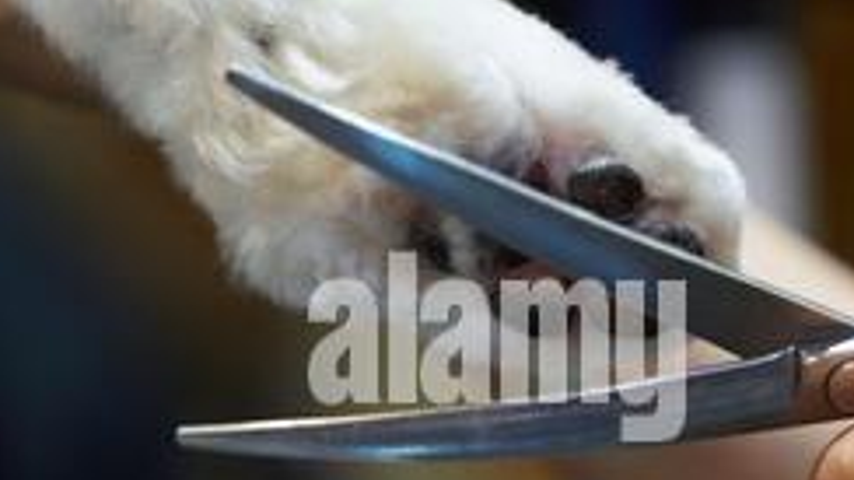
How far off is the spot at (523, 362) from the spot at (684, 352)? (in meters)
0.026 meters
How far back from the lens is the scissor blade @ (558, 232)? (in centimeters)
47.9 centimeters
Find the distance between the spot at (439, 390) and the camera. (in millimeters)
508 millimeters
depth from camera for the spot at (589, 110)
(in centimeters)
48.7 centimeters
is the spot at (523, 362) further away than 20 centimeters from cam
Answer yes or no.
yes
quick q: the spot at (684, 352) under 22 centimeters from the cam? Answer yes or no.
no
